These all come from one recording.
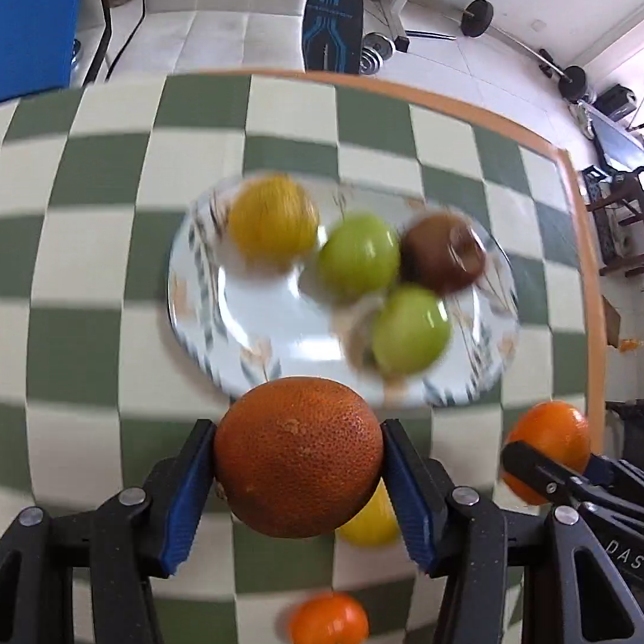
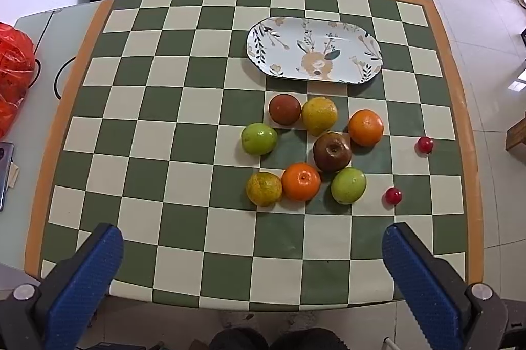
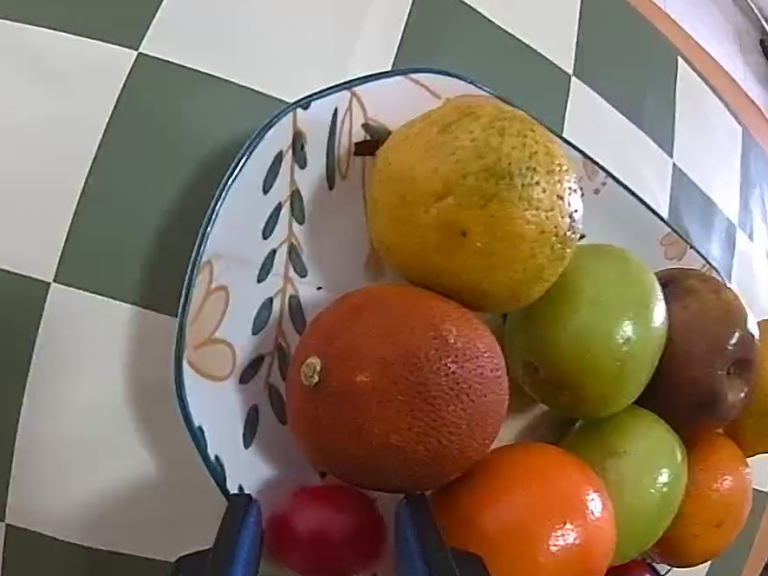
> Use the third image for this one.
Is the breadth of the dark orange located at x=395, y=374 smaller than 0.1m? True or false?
true
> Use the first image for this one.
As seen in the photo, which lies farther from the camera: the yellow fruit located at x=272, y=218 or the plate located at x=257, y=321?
It would be the plate.
